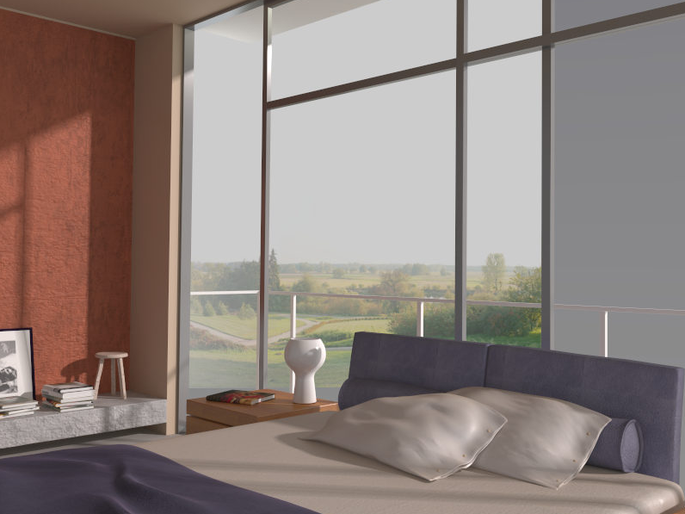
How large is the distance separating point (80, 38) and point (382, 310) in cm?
1768

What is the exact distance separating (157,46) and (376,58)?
58.3ft

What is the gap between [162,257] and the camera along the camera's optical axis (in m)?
5.94

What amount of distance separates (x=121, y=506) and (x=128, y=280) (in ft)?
14.2

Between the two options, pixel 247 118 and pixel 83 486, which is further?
pixel 247 118

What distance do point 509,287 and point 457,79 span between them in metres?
19.9

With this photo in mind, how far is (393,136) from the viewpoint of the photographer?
23.1 meters

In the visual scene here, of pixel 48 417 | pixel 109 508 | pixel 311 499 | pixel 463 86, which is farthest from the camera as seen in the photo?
pixel 48 417

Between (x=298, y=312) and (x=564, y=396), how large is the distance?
19935 mm

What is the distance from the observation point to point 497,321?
2330 centimetres

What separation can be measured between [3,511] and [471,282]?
2162cm

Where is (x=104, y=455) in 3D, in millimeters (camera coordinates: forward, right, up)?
(2809, -866, -724)

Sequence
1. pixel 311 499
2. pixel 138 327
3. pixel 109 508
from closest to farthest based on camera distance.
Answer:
1. pixel 109 508
2. pixel 311 499
3. pixel 138 327

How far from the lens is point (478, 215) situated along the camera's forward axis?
2330 cm

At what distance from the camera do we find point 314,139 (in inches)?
903

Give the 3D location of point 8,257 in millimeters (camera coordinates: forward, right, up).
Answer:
(5604, -2432, 1)

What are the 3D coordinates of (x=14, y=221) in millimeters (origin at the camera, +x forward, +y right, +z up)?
(5632, -2403, 259)

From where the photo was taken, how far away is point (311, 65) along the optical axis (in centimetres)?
2295

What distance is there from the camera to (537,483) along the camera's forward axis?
8.40 ft

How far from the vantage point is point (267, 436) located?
3.27 metres

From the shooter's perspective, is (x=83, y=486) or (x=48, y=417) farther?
(x=48, y=417)

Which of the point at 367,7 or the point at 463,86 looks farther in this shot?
the point at 367,7

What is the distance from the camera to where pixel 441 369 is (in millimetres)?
3525
